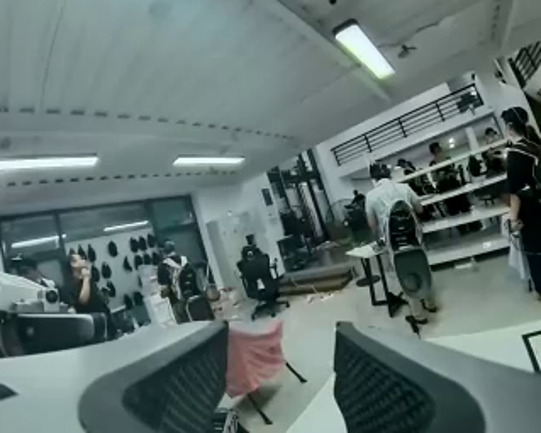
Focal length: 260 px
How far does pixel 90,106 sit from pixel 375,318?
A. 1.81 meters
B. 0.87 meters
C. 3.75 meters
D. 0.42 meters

C. 3.75 meters

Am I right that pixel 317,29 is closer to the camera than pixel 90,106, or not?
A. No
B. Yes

B. Yes

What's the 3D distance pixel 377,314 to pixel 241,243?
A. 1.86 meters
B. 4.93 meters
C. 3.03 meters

C. 3.03 meters

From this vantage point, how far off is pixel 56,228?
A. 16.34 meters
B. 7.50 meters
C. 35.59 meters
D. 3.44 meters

D. 3.44 meters

